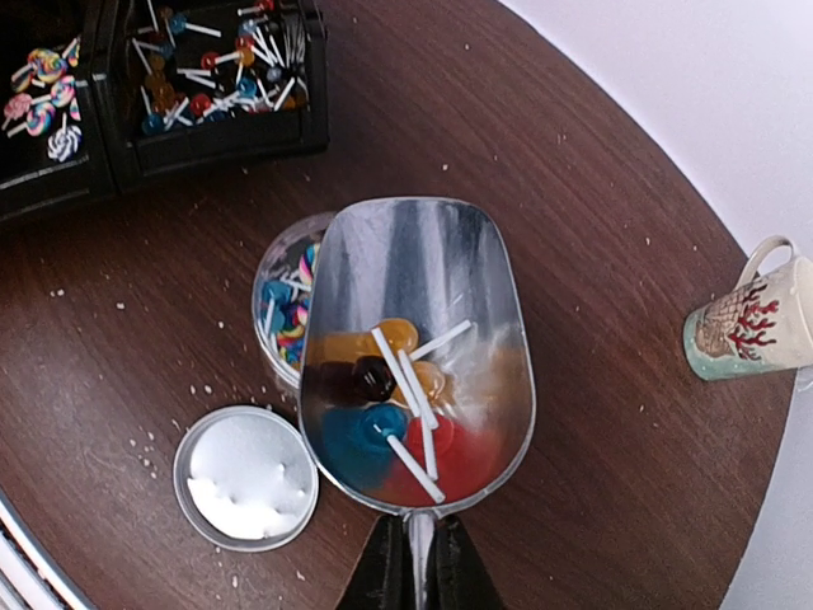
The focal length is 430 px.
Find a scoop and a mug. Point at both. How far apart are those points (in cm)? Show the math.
Scoop: at (422, 261), depth ~ 13.4 cm
Mug: at (752, 331), depth ~ 28.5 cm
Gap across the image ~ 28.6 cm
Depth gap = 28.5 - 13.4 = 15.1 cm
Straight-line distance = sqrt(gap across the image**2 + depth gap**2) = sqrt(28.6**2 + 15.1**2) = 32.3 cm
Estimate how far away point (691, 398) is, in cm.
35.2
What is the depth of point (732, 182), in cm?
43.1
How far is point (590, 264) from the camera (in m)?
0.359
